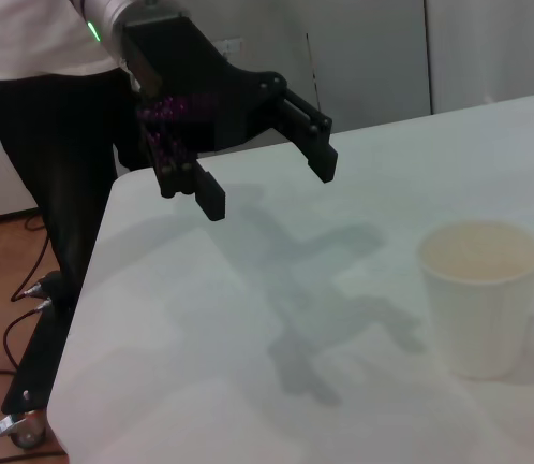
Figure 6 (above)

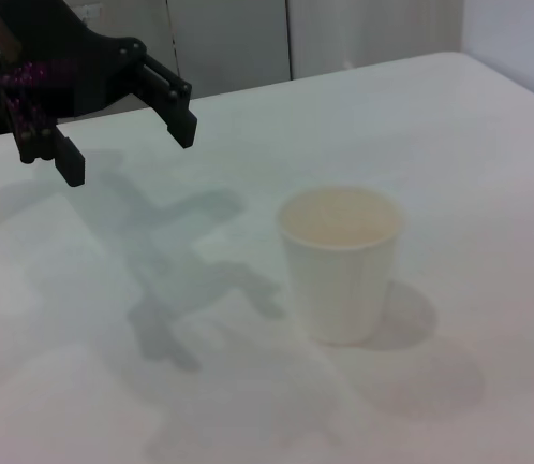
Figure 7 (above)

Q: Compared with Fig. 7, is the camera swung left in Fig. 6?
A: Yes
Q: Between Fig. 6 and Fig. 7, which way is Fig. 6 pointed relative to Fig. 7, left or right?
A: Left
